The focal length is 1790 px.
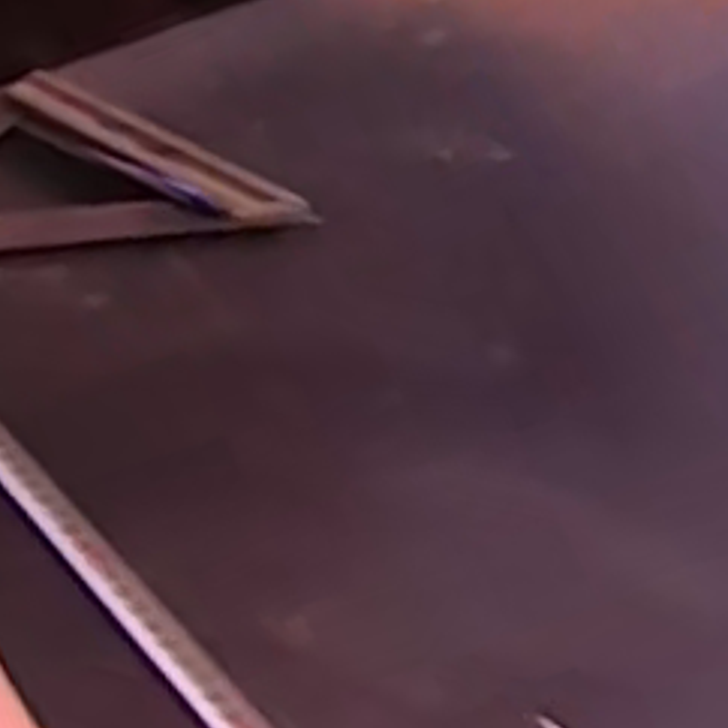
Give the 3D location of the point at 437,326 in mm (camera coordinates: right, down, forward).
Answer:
(30, -15, 733)

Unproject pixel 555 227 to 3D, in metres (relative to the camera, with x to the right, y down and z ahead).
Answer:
(0.082, -0.059, 0.782)

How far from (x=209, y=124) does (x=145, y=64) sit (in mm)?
74

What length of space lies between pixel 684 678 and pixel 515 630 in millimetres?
57

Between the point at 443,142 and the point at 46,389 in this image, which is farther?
the point at 443,142

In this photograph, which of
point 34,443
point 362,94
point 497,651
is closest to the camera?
point 497,651

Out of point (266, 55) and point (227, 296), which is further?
point (266, 55)

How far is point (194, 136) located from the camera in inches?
32.87

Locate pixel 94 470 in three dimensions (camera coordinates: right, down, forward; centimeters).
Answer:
(-10.3, 4.1, 68.1)

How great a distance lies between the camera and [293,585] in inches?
24.81

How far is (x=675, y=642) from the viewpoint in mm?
617

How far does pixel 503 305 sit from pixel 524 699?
7.70 inches

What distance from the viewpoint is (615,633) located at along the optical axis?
62.0 centimetres

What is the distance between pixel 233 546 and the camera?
0.641 metres

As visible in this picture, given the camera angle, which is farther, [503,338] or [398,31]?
[398,31]

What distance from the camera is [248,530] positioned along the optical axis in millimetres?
646

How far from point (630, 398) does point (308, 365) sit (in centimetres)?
12.6

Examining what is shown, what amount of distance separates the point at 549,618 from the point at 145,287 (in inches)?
9.47

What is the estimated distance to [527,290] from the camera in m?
0.750

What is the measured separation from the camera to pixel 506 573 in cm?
63.7

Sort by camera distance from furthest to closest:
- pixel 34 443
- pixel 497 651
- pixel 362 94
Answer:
pixel 362 94
pixel 34 443
pixel 497 651

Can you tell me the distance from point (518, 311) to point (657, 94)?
0.193m

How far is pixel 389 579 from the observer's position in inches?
25.02
